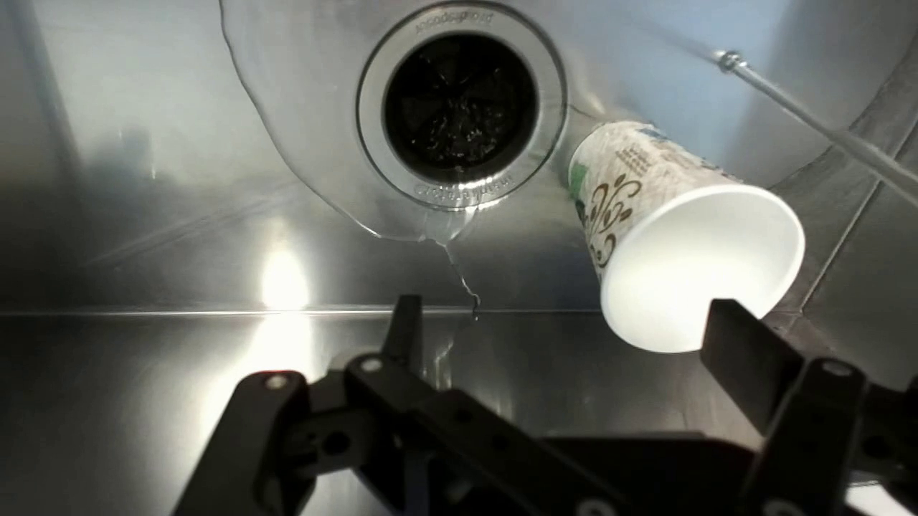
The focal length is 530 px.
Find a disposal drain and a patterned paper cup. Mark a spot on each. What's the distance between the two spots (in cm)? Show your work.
Disposal drain: at (460, 102), depth ≈ 30.6 cm
Patterned paper cup: at (693, 233), depth ≈ 22.4 cm
Gap across the image ≈ 12.8 cm
Depth gap = 30.6 - 22.4 = 8.2 cm
Total distance = sqrt(gap across the image^2 + depth gap^2) = sqrt(12.8^2 + 8.2^2) = 15.2 cm
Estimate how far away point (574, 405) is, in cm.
32.4
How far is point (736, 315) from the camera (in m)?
0.144
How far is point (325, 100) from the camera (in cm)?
28.3
